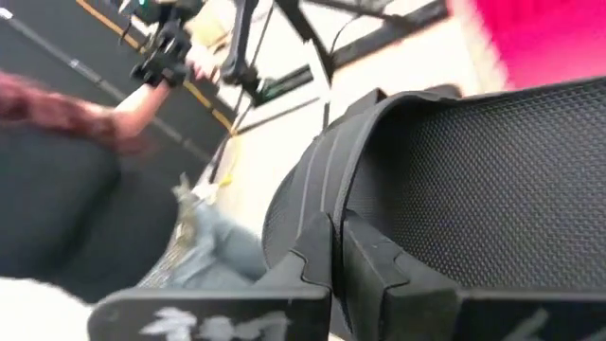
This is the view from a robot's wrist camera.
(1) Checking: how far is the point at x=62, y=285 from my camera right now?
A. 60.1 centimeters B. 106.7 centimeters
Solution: A.
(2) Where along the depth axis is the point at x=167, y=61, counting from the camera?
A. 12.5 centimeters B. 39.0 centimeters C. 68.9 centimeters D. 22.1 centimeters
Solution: C.
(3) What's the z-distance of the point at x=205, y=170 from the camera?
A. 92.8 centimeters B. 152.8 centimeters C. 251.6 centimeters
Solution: C.
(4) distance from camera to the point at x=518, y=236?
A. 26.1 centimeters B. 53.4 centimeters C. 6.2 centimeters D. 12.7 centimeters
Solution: D.
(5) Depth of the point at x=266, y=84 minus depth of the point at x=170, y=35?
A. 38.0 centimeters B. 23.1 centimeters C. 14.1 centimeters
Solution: B.
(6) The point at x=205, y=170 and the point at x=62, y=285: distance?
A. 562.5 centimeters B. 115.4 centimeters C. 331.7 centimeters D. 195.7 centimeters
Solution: D.
